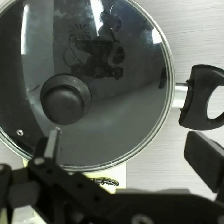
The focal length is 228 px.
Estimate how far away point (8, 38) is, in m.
0.28
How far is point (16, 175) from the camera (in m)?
0.11
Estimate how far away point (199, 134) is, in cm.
15.0
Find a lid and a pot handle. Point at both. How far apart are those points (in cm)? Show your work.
Lid: pixel (122, 105), depth ≈ 28.4 cm
Pot handle: pixel (197, 104), depth ≈ 26.9 cm
Offset across the image ≈ 8.6 cm
Depth offset = 28.4 − 26.9 = 1.5 cm
Total distance = √(offset across the image² + depth offset²) = √(8.6² + 1.5²) = 8.7 cm
